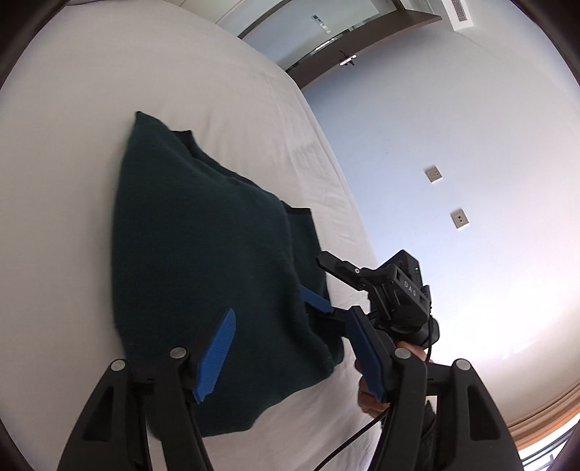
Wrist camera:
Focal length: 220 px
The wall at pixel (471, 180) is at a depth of 88 centimetres.
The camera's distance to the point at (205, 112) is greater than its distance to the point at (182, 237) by 12 centimetres.
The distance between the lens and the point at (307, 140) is 55 centimetres.
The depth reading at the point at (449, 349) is 91 centimetres.
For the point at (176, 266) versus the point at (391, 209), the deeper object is the point at (391, 209).
